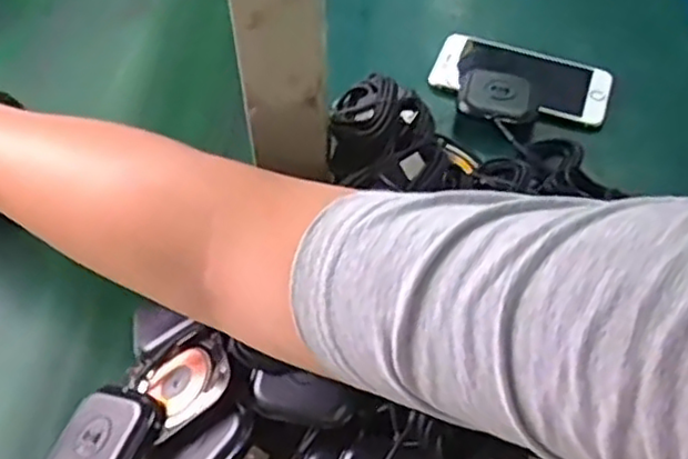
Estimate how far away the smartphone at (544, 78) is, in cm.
58.1
